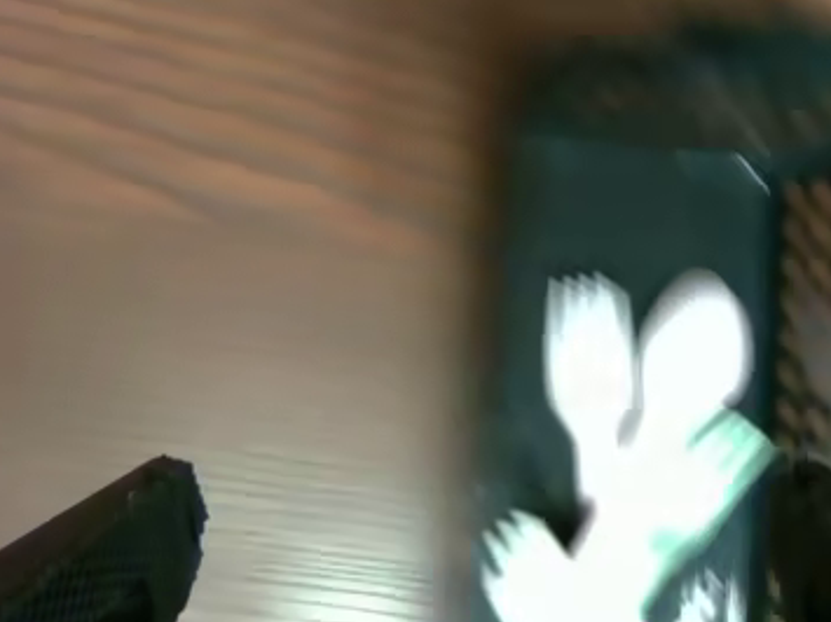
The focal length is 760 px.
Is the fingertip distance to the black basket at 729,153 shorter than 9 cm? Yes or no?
no
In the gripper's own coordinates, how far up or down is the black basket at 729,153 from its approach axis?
down by 2.6 cm
